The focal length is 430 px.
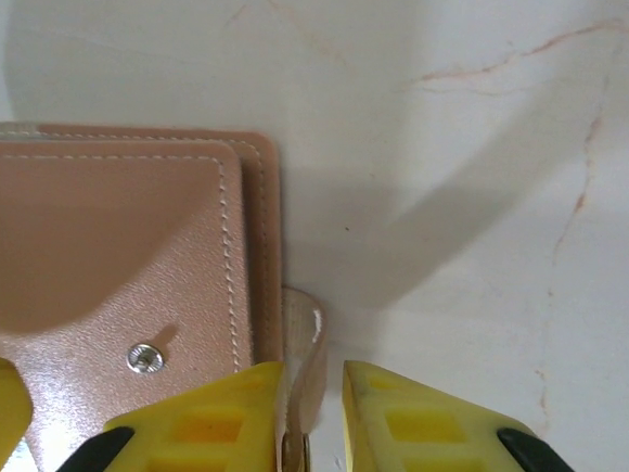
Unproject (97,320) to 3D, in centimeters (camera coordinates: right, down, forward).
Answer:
(-5.2, 2.0, 10.1)

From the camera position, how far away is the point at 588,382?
111 mm

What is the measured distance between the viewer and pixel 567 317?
0.10 meters

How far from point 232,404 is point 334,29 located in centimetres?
7.3

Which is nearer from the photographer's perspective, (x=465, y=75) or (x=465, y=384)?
(x=465, y=75)

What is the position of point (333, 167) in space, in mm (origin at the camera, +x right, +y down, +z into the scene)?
(4, -15, 96)

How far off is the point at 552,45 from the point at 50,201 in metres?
0.11

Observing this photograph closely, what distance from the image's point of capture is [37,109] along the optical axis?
99 mm

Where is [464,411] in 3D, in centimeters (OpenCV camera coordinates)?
(2.4, 2.8, 6.9)

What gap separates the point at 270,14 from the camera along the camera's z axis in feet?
0.28

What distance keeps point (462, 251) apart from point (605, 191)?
0.03 m

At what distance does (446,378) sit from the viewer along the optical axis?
11.6 cm

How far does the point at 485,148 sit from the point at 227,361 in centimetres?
7.6

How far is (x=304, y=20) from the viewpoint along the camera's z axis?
85 mm

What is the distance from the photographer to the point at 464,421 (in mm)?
66

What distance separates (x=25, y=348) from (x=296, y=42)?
98mm

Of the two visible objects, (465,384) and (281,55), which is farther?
(465,384)

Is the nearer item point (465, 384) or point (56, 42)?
point (56, 42)

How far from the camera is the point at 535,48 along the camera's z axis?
82 millimetres

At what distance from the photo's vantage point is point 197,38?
0.09 m
